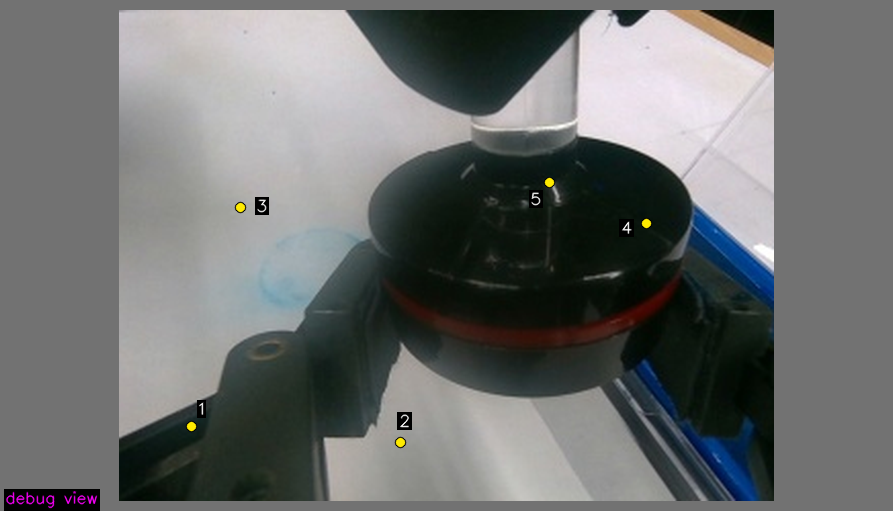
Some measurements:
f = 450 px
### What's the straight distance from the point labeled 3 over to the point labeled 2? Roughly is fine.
14 centimeters

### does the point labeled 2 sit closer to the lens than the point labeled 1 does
No

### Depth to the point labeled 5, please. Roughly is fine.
7 centimeters

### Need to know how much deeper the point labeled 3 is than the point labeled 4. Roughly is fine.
15 centimeters

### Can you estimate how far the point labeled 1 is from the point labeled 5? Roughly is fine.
6 centimeters

